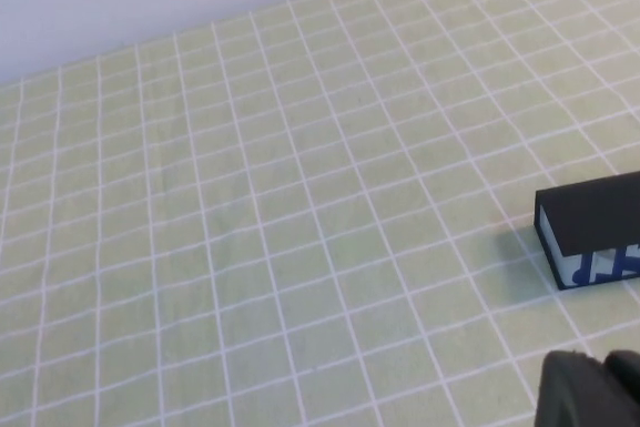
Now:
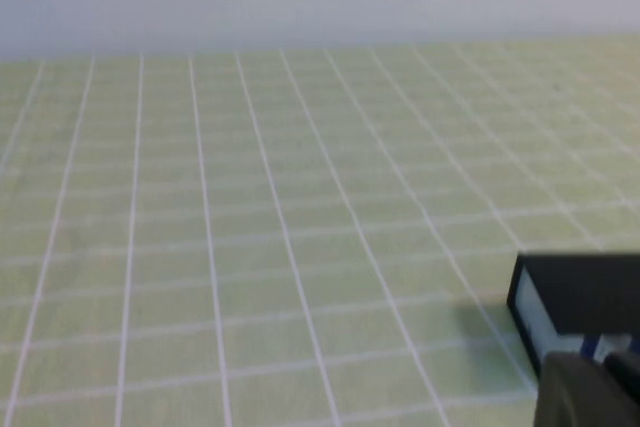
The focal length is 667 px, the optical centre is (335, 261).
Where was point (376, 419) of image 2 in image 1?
[449, 329]
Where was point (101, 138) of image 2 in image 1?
[208, 123]
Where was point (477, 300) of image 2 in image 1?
[511, 225]
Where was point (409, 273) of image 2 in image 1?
[461, 210]
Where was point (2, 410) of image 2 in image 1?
[219, 357]
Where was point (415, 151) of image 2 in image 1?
[456, 87]
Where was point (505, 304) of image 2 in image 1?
[532, 224]
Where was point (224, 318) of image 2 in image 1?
[337, 270]
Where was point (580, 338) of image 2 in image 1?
[579, 258]
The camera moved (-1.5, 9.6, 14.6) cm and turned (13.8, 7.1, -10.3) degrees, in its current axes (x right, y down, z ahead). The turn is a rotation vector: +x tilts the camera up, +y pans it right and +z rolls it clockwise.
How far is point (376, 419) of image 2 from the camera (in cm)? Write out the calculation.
In image 1: (449, 329)
Lens distortion: small
Corrected for the turn = (449, 329) rotated by (-13.8, -7.1, 10.3) degrees = (340, 509)
Shift in y = 509 - 419 = 90 px
Pixels from centre = 509 - 261 = 248 px
Depth = (focal length * move down - pixels from centre * move ahead) / shift = (667 * 9.6 - 248 * 14.6) / 90 = (6403.2 - 3620.8) / 90 = 2782.4 / 90 = 30.9 cm
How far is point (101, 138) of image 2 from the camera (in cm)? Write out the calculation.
In image 1: (208, 123)
Lens distortion: small
Corrected for the turn = (208, 123) rotated by (-13.8, -7.1, 10.3) degrees = (137, 255)
Shift in y = 255 - 138 = 117 px
Pixels from centre = 255 - 261 = -6 px
Depth = (focal length * move down - pixels from centre * move ahead) / shift = (667 * 9.6 - (-6) * 14.6) / 117 = (6403.2 - (-87.6)) / 117 = 6490.8 / 117 = 55.5 cm
